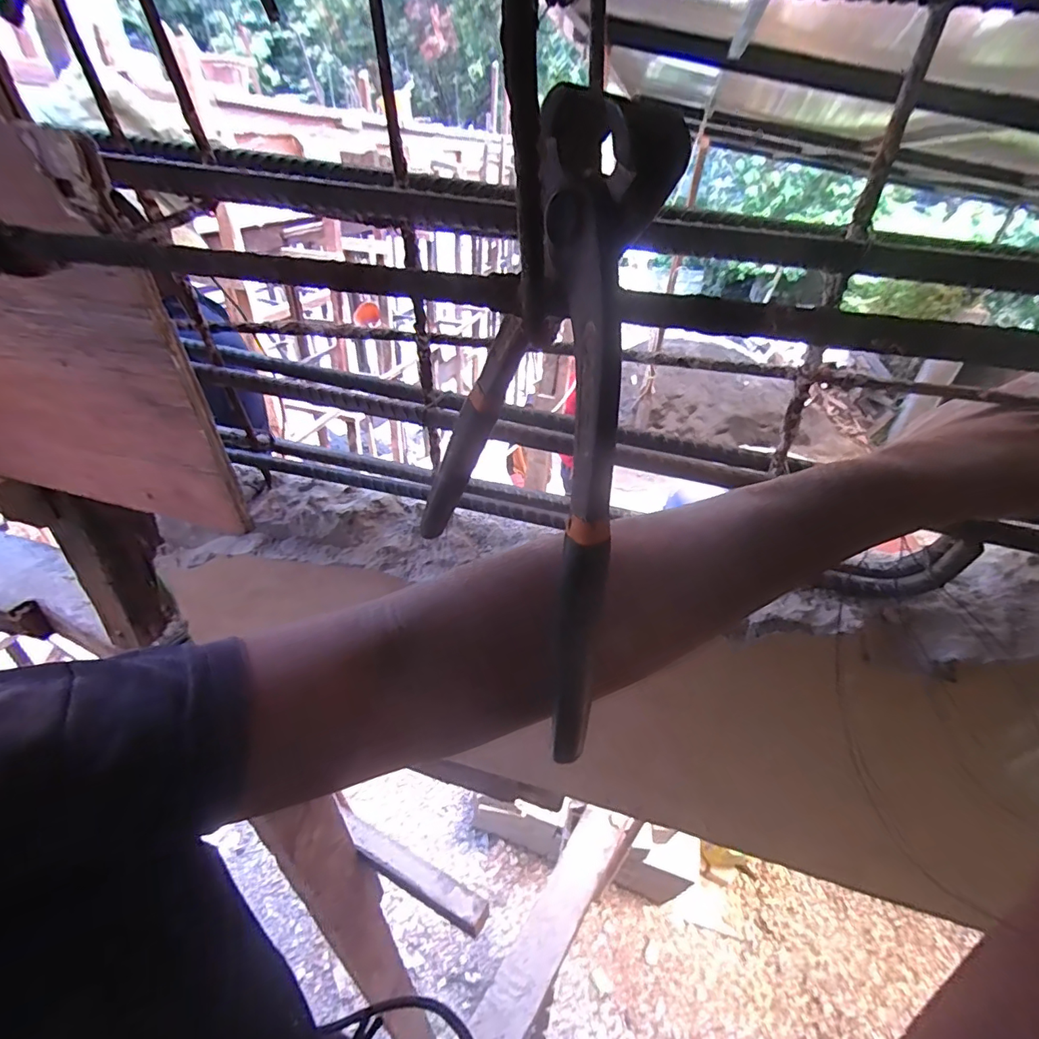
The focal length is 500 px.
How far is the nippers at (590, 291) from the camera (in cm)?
19.7
